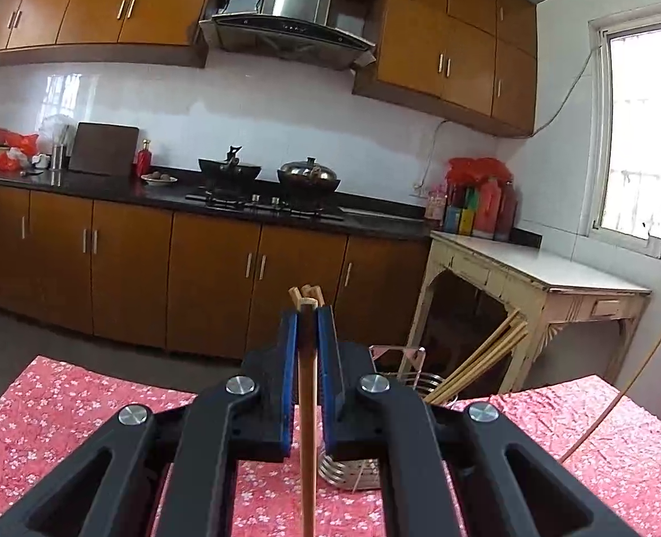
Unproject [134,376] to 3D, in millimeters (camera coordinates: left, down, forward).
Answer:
(808, 479, 1250)

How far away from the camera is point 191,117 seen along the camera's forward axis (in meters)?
1.658

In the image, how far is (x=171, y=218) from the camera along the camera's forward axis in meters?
1.284

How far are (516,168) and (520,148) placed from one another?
132 millimetres

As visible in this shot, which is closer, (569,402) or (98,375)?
(98,375)

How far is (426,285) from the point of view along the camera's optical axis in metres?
1.541

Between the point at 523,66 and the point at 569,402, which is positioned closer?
the point at 569,402

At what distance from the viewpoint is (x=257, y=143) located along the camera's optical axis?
5.848 ft

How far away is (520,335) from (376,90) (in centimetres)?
165.5

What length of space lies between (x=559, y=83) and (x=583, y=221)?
2.701 feet

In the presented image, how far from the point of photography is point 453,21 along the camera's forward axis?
4.793ft

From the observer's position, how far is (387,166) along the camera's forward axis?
6.516 ft

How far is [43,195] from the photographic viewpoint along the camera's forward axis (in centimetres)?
110.9

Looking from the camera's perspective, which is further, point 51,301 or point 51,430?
point 51,301

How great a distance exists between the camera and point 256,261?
1415 millimetres

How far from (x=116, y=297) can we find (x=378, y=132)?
165.0cm

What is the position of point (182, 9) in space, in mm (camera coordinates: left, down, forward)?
(679, -1183, 1175)

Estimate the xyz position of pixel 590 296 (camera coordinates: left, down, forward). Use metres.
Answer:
(-0.824, 0.115, 0.878)

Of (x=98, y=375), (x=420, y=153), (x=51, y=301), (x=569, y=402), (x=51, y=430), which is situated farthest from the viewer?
(x=420, y=153)

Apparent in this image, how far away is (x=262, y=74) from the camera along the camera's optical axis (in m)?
1.676

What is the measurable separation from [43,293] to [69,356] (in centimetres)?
34.0

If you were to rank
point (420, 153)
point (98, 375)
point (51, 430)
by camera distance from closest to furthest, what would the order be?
point (51, 430), point (98, 375), point (420, 153)

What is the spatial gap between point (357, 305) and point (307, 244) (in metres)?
0.374
